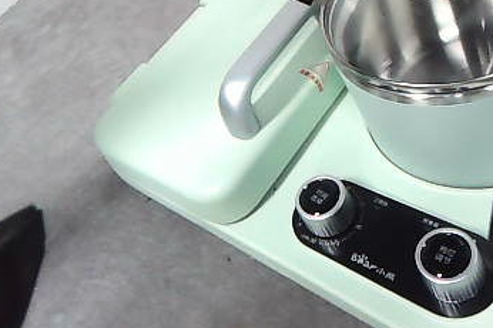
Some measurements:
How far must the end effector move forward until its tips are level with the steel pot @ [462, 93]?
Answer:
Looks like 0.194 m.
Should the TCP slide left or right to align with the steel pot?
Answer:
I'd say right.
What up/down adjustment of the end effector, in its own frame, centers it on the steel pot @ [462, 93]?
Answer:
Shift 0.056 m down.
